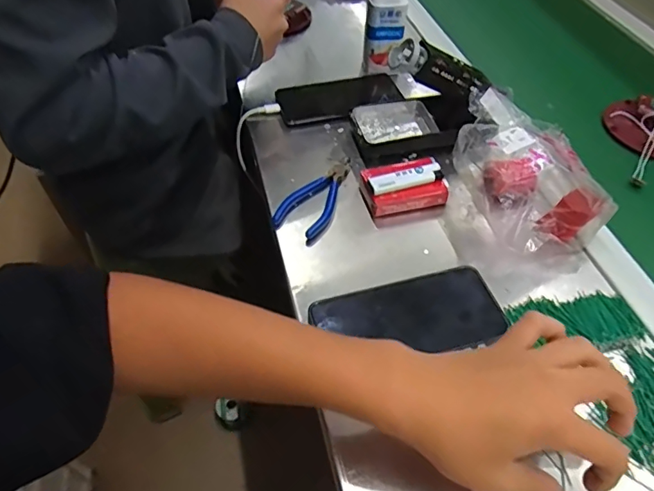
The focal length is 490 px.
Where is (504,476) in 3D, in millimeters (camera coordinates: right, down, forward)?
(110, 143, 301)

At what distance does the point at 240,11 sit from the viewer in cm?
58.4

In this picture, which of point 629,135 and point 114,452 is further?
point 114,452

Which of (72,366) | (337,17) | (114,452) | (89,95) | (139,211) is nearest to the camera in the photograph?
(72,366)

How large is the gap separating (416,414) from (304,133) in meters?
0.412

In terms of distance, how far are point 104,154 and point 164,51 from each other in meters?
0.124

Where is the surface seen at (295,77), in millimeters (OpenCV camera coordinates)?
(-47, -253, 735)

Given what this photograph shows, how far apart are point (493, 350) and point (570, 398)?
0.178 ft

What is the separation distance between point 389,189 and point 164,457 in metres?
0.874

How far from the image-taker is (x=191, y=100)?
1.718ft

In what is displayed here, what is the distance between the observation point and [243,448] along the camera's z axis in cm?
112.9

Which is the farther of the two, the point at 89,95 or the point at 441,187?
the point at 441,187

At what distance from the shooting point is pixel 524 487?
1.029 feet

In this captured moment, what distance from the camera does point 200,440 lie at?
1105 millimetres

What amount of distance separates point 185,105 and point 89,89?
0.096 m

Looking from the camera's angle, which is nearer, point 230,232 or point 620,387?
point 620,387

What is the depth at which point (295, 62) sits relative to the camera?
75.7 cm

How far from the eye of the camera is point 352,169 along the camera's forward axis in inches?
22.17

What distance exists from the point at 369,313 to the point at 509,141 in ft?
0.742

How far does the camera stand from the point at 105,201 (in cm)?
68.0

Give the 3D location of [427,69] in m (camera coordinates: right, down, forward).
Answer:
(0.107, -0.188, 0.519)

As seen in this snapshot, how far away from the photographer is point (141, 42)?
51.4 centimetres

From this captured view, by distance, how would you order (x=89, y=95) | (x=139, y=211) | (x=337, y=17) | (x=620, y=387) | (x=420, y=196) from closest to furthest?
1. (x=620, y=387)
2. (x=89, y=95)
3. (x=420, y=196)
4. (x=139, y=211)
5. (x=337, y=17)
